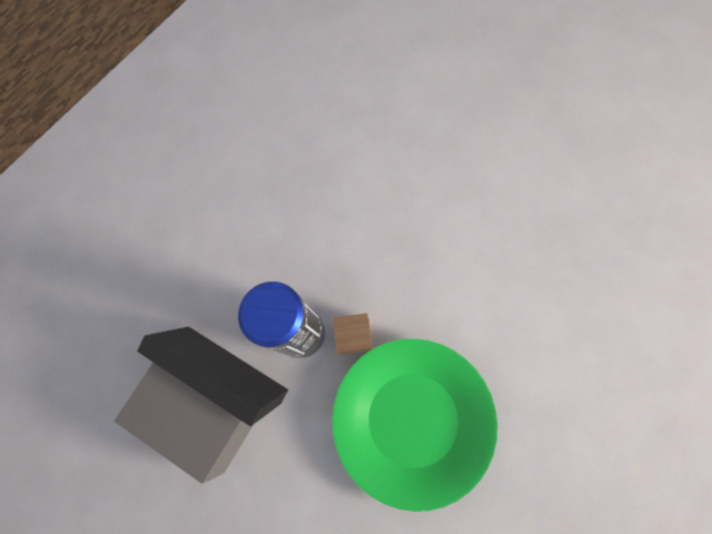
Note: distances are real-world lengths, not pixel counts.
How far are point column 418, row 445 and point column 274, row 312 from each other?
20.7 cm
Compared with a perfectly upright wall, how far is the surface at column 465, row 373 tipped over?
62°
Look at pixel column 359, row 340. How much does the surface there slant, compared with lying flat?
0°
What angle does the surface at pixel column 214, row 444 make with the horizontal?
0°
